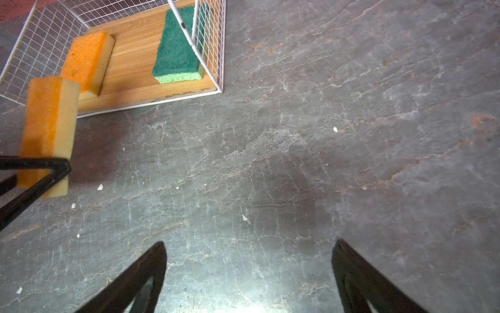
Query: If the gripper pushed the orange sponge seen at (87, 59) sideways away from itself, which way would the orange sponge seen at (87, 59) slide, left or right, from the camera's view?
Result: left
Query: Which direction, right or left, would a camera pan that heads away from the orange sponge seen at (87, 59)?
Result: right
